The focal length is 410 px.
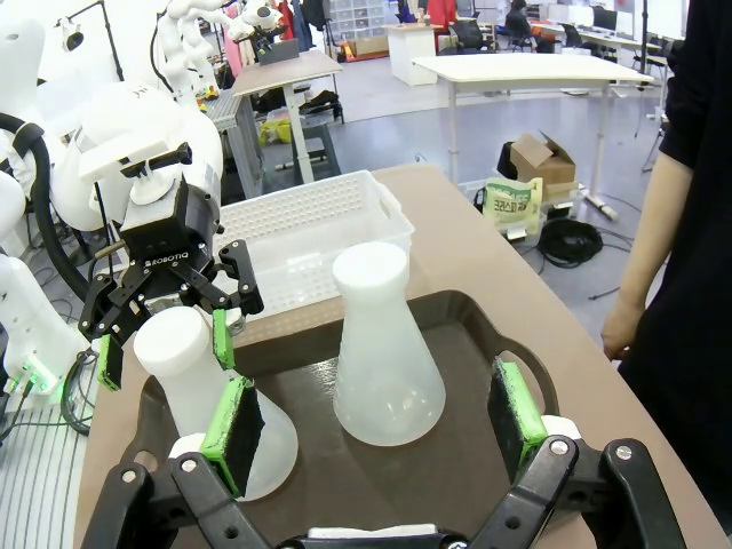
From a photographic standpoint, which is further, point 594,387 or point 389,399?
point 594,387

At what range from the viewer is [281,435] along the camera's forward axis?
0.34m

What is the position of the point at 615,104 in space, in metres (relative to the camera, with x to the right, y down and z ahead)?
(2.952, -2.145, 3.963)

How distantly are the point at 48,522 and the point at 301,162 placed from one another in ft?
6.79

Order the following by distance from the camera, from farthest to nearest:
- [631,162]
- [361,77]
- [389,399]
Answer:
1. [361,77]
2. [631,162]
3. [389,399]

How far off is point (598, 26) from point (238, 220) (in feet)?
21.06

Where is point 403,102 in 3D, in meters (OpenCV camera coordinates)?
(0.421, -2.124, 4.483)

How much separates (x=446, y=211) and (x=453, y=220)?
0.03m

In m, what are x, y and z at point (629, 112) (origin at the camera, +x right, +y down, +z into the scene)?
(2.943, -1.938, 3.702)

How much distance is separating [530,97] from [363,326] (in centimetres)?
498.9

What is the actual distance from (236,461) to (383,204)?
1.686ft

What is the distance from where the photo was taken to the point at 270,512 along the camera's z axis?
1.024 ft

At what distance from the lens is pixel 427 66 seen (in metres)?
1.74

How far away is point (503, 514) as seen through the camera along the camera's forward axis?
7.2cm

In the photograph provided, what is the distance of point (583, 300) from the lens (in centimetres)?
167.2

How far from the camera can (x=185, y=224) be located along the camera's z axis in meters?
0.28

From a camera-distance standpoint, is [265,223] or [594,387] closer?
[594,387]

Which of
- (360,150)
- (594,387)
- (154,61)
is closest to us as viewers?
(594,387)

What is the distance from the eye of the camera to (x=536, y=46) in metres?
5.13

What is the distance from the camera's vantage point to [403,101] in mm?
4535

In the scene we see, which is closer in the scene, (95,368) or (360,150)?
(95,368)

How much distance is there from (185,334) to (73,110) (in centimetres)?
245.5

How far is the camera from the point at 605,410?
347 millimetres
